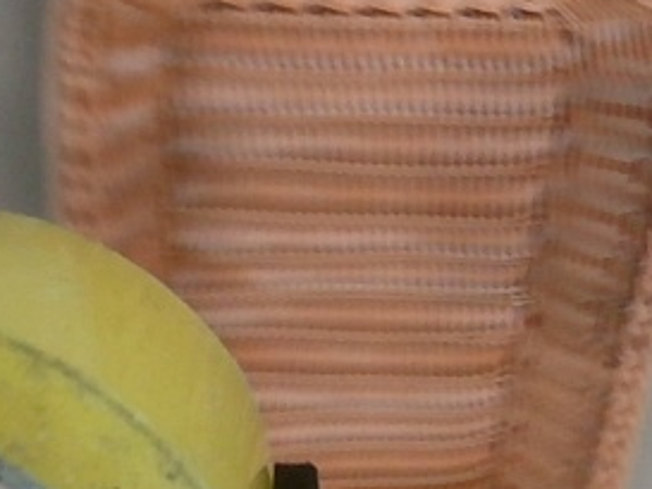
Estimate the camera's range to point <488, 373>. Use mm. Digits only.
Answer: 444
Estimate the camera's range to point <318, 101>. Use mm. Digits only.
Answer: 371
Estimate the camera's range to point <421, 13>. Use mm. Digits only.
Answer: 356
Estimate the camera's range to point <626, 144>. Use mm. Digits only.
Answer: 360
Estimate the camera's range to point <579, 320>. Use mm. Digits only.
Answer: 400
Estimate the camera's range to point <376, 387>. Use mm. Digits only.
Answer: 440
